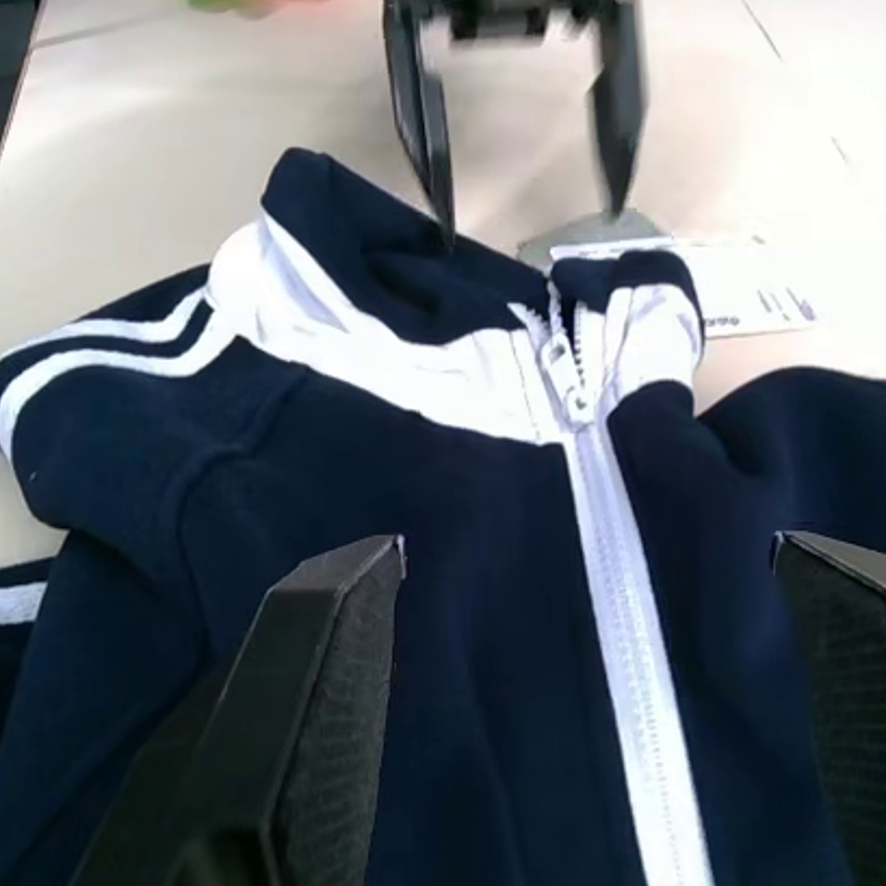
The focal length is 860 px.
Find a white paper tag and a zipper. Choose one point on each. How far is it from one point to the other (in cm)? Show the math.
White paper tag: at (746, 295), depth ≈ 35.4 cm
Zipper: at (674, 858), depth ≈ 17.3 cm
Gap in the image plane ≈ 16.7 cm
Depth gap = 35.4 - 17.3 = 18.1 cm
Straight-line distance = √(gap in the image plane² + depth gap²) = √(16.7² + 18.1²) = 24.6 cm
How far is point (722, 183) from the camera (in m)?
0.404
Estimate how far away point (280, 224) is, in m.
0.252
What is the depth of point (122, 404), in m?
0.207
